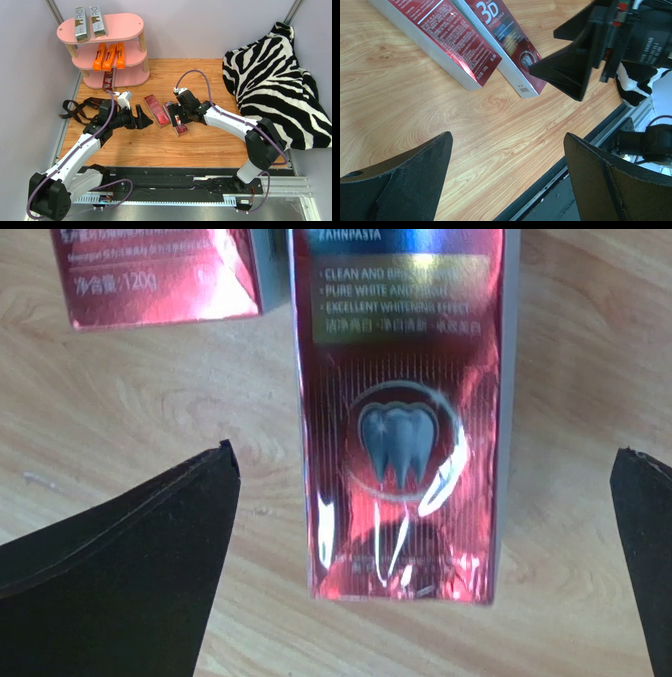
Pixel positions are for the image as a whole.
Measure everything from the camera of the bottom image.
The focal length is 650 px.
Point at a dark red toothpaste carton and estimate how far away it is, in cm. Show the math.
Pixel: (405, 315)
Edges: (296, 317), (515, 317)
Size in pixels = 515 - 296 = 219 px
True size ≈ 5.7 cm
Distance from the camera = focal length · true size / size in pixels = 650 · 5.7 / 219 = 16.9 cm
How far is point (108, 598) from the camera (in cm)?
9.2
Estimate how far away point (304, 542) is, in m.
0.233
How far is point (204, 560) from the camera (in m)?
0.129
